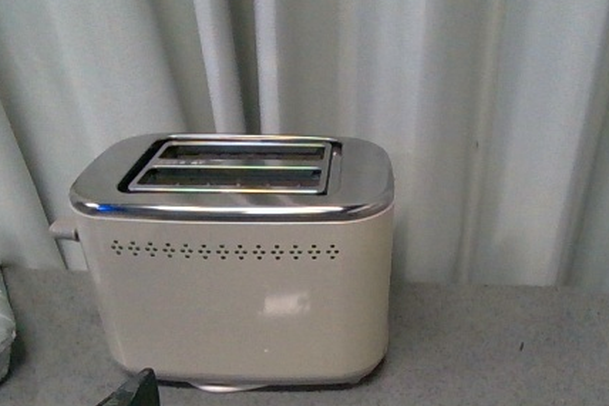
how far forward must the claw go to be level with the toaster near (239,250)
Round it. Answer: 11 inches
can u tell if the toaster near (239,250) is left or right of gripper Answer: Left
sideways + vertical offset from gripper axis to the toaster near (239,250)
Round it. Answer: 3 inches to the left, then 5 inches down
